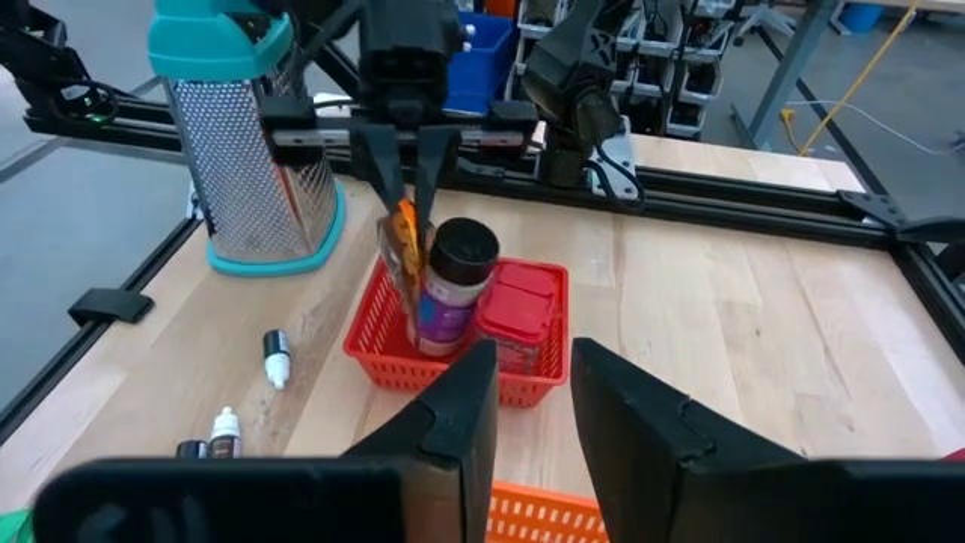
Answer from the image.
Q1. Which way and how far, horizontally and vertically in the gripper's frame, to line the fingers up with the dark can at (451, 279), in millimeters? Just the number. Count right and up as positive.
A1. -33, -60

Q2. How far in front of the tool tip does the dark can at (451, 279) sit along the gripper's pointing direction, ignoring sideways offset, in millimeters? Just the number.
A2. 204

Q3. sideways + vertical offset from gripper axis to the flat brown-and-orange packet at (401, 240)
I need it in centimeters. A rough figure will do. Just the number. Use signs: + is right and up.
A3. -6, -3

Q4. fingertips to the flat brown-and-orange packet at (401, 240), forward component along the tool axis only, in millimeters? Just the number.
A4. 189

